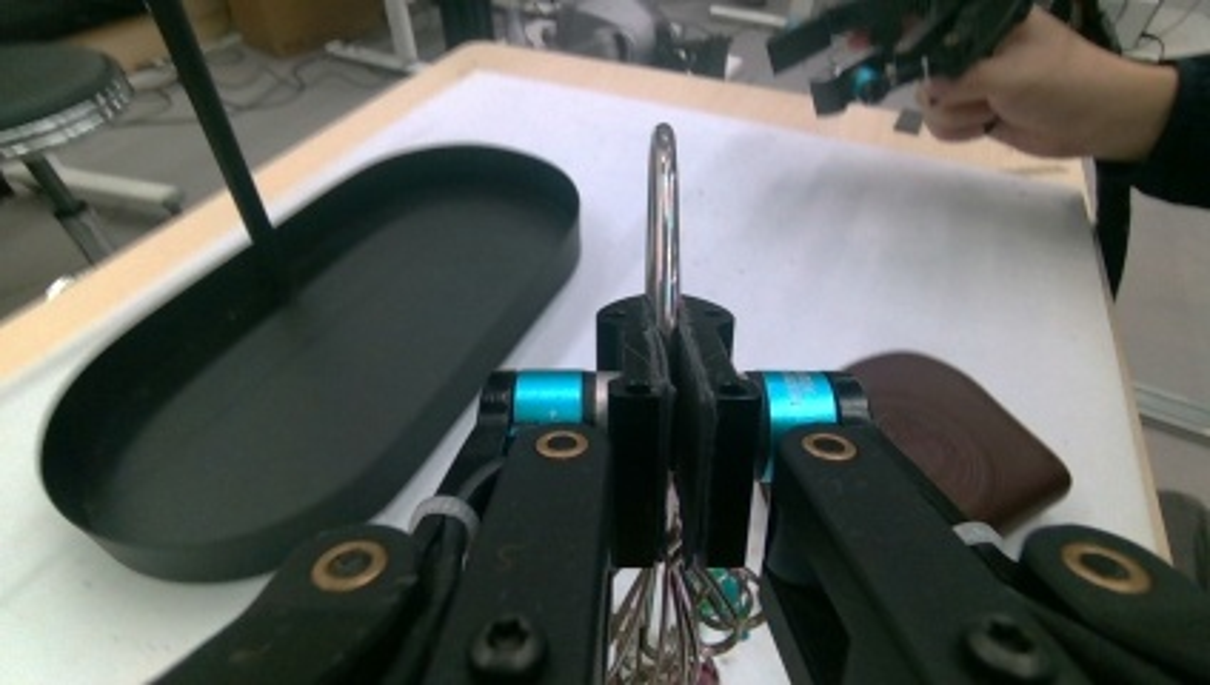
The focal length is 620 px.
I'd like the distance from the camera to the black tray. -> 28.2cm
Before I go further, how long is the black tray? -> 28.1cm
